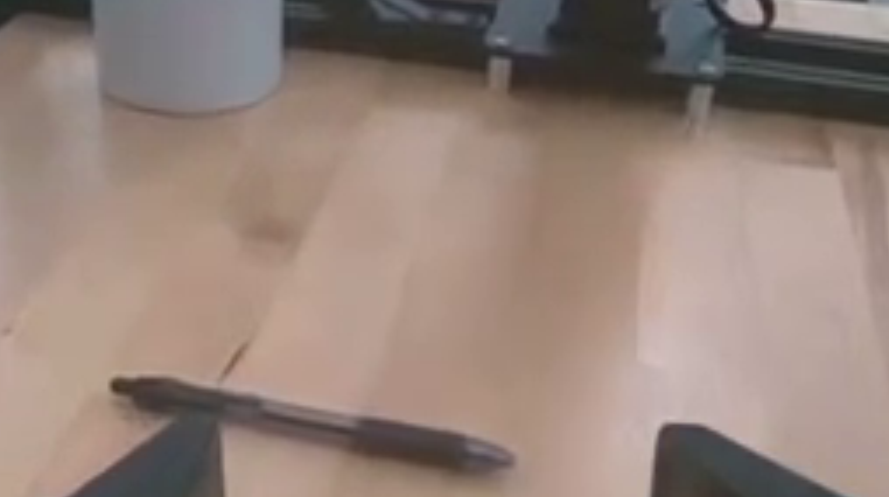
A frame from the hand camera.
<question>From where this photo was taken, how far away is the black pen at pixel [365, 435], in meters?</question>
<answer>Approx. 0.385 m.</answer>
